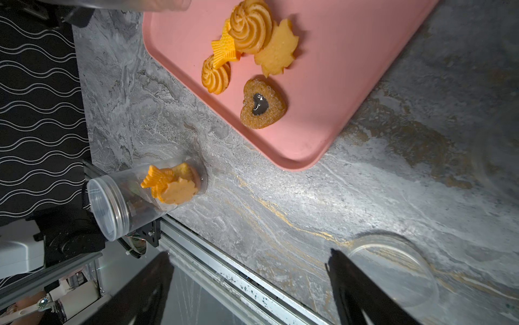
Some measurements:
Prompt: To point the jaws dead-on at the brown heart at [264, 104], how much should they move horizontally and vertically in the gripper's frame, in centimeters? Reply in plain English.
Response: To center the brown heart at [264, 104] on the tool axis, the gripper moves 1.1 centimeters to the right and 5.2 centimeters up.

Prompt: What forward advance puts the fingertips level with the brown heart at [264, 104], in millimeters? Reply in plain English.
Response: Counting only the direction the gripper points, the brown heart at [264, 104] is ahead of the jaw tips by 125 millimeters.

